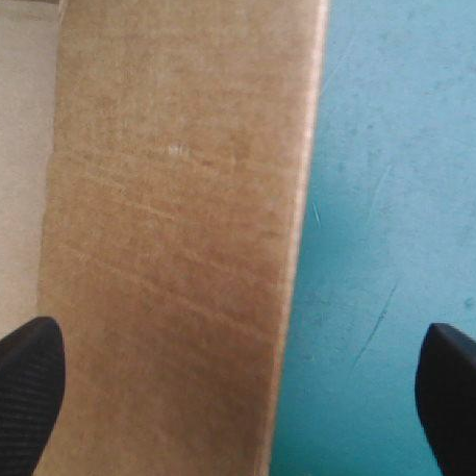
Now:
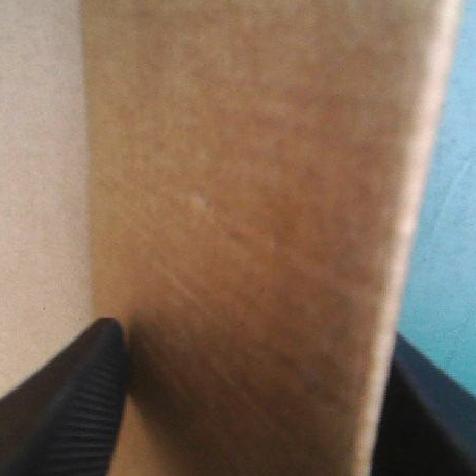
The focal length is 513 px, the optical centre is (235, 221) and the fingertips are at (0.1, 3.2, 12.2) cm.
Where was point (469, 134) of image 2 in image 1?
[390, 146]
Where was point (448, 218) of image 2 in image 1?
[378, 207]
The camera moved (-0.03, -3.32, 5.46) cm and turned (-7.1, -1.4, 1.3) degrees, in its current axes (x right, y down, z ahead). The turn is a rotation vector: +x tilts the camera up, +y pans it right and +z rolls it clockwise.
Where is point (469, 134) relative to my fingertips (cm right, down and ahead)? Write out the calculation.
Match in image 1: (390, 146)
Lens distortion: small
With the camera's turn undone = (390, 146) rotated by (7.1, 1.4, -1.3) degrees = (406, 75)
Disparity in x = 406 - 469 = -63 px
Pixels from centre = 406 - 235 = 171 px
Depth = (focal length · move right - pixels from centre · move ahead) / disparity = (513 · (-0.03) - 171 · 5.46) / (-63) = (-15.39 - 933.66) / (-63) = -949.05 / (-63) = 15.1 cm
Right of the camera = (x - centre x) · depth / focal length = (469 - 235) · 15.1 / 513 = 6.9 cm
Down from the camera = (y - centre y) · depth / focal length = (134 - 221) · 15.1 / 513 = -2.6 cm
From the fingertips = (right, down, depth) - fingertips = (6.9, -2.6, 15.1) - (0.1, 3.2, 12.2) = (6.8, -5.8, 2.9) cm
Between the fingers? no
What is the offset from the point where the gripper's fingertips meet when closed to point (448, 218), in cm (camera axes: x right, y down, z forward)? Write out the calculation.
Match in image 1: (378, 207)
Lens distortion: small
With the camera's turn undone = (378, 207) rotated by (7.1, 1.4, -1.3) degrees = (392, 139)
Disparity in y = 139 - 218 = -79 px
Pixels from centre = 139 - 221 = -82 px
Depth = (focal length · move down - pixels from centre · move ahead) / disparity = (513 · (-3.32) - (-82) · 5.46) / (-79) = (-1703.16 - (-447.72)) / (-79) = -1255.44 / (-79) = 15.9 cm
Right of the camera = (x - centre x) · depth / focal length = (448 - 235) · 15.9 / 513 = 6.6 cm
Down from the camera = (y - centre y) · depth / focal length = (218 - 221) · 15.9 / 513 = -0.1 cm
From the fingertips = (right, down, depth) - fingertips = (6.6, -0.1, 15.9) - (0.1, 3.2, 12.2) = (6.5, -3.3, 3.7) cm
Between the fingers? no
